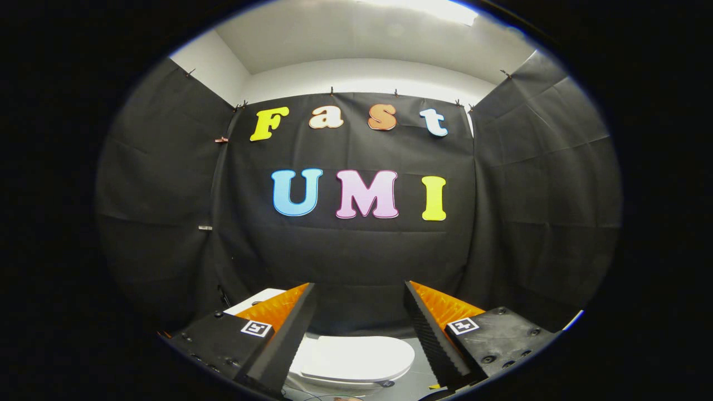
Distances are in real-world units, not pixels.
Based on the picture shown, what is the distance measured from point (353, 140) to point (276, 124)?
672mm

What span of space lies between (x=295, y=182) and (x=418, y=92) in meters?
1.50

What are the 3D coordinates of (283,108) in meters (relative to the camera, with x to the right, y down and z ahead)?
(-0.672, -0.982, 1.254)

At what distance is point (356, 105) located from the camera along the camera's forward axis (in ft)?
4.22

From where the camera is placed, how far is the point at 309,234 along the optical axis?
1.01m

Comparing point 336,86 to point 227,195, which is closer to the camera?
point 227,195

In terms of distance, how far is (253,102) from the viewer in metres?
1.29

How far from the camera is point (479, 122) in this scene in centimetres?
119.1

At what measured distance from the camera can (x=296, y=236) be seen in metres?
1.00

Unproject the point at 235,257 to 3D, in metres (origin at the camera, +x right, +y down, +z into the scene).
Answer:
(-0.839, 0.378, 0.963)

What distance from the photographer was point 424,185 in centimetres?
113.4

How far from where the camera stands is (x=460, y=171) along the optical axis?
3.860 feet

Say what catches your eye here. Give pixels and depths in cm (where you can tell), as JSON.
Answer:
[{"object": "cistern", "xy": [259, 298]}, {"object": "black cloth wall", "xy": [356, 250], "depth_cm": 100.3}, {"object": "toilet lid", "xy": [356, 356]}]

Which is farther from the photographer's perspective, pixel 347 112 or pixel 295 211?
pixel 347 112

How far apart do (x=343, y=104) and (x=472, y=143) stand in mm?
1142

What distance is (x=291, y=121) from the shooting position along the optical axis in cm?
122.2

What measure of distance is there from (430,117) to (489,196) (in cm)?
88.2

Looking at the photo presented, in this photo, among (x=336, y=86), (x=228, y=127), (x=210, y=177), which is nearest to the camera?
(x=210, y=177)
